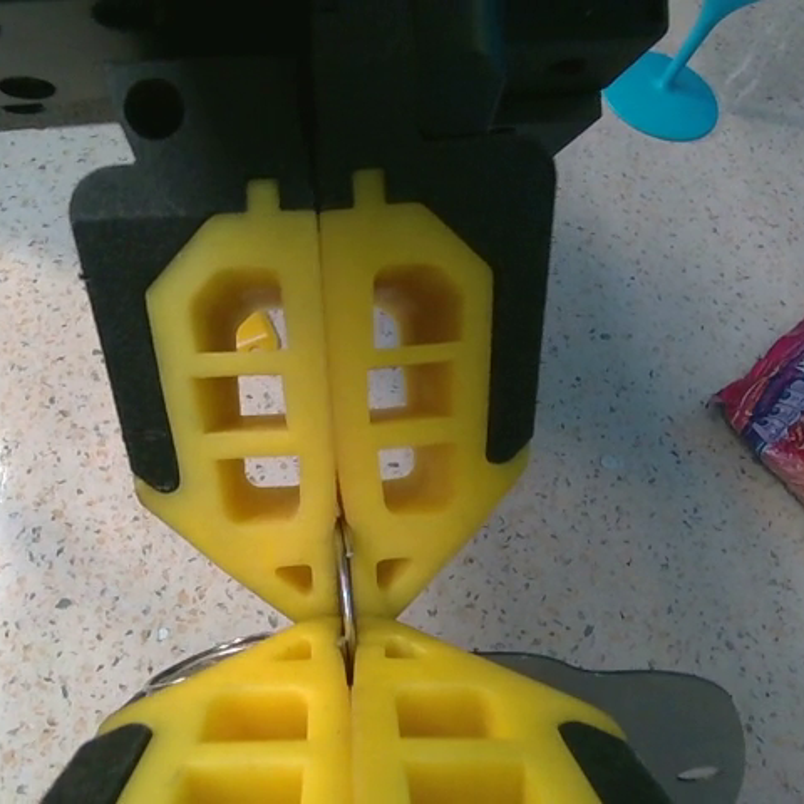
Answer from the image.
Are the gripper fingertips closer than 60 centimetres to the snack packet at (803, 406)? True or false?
True

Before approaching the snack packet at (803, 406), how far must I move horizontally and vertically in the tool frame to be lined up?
19.2 centimetres to the right and 4.8 centimetres down

